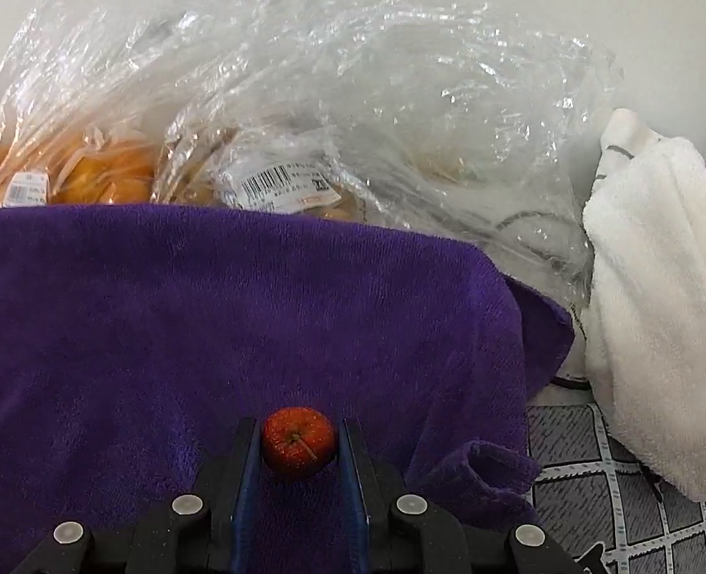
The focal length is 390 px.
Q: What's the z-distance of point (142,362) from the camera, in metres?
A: Roughly 0.14 m.
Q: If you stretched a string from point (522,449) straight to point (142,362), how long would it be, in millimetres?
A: It's about 143 mm.
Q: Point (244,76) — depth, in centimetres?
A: 21 cm or so.
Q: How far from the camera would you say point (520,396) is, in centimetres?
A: Close to 12 cm.
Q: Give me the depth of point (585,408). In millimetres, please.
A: 148 mm.
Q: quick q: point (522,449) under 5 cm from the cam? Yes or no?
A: no
